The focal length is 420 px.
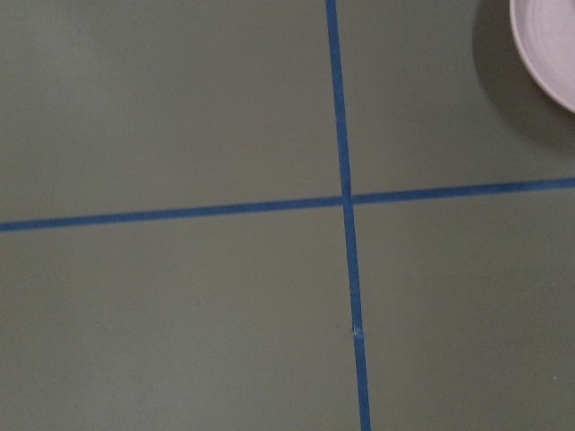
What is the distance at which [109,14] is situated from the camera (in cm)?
42.3

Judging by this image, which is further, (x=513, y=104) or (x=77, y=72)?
(x=77, y=72)

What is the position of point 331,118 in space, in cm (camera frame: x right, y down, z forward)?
(4.3, -9.7, 41.1)

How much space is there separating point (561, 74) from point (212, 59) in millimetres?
328

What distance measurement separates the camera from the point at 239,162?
421 mm

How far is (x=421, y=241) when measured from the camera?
0.411 metres

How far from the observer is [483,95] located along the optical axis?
0.399 metres

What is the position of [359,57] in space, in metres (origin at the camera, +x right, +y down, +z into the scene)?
(0.070, -0.157, 0.406)

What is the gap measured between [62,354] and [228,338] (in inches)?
7.17

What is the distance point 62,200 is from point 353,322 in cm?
32.7

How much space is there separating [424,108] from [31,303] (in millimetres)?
453

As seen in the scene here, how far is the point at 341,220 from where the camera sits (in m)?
0.416

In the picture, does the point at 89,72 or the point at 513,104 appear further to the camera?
the point at 89,72

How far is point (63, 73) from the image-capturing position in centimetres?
42.9

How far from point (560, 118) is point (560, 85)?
3.6cm

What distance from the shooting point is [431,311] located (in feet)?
1.360

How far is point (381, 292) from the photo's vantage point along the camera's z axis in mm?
417

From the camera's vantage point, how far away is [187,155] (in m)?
0.424

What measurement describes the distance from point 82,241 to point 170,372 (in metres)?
0.166

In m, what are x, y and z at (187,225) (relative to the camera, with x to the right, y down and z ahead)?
(-0.103, 0.008, 0.428)
